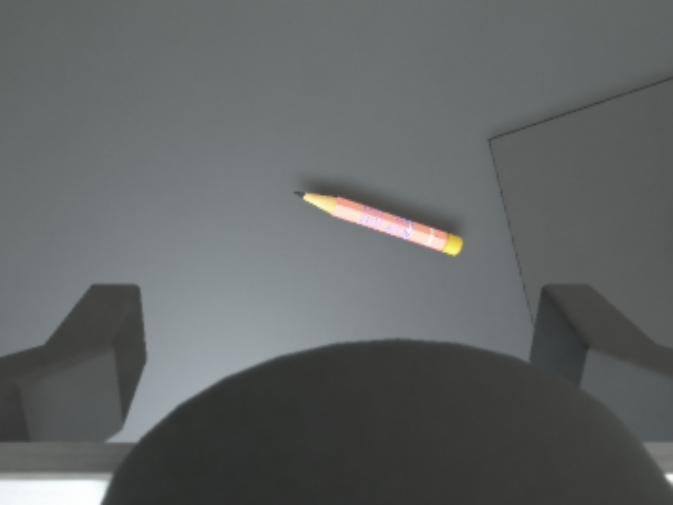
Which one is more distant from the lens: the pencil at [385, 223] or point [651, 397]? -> The pencil at [385, 223]
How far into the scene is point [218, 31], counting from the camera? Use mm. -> 279 mm
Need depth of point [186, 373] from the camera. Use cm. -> 34.9 cm
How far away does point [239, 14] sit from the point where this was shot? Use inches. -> 10.9 in
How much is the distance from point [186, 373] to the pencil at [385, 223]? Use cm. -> 13.7 cm
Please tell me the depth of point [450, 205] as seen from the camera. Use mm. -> 322 mm
